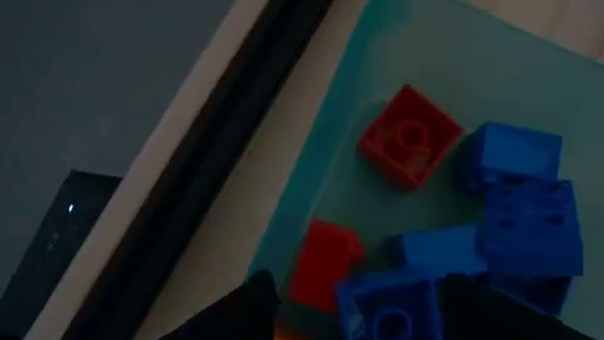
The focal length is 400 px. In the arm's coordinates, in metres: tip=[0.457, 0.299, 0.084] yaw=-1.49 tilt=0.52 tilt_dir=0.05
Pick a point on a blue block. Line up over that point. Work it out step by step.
Blue block: at (392, 325)
Spot straight below the gripper: (357, 294)
Error right in the image ≈ 0.013 m
Error up in the image ≈ -0.011 m
Image right, in the arm's axes = (cos(yaw), sin(yaw)) = (cos(-1.49), sin(-1.49)) = (0.081, -0.997)
Image up, in the arm's axes = (-sin(yaw), cos(yaw)) = (0.997, 0.081)
Move = error right * image right + error up * image up = 0.013 * (0.081, -0.997) + (-0.011) * (0.997, 0.081) = (-0.010, -0.014) m
New position = tip + move = (0.457, 0.299) + (-0.010, -0.014) = (0.447, 0.285) m
Length of the move = sqrt((-0.010)^2 + (-0.014)^2) = 0.017 m
Lined up before moving (within 0.02 m)? 0.017 < 0.02, so yes
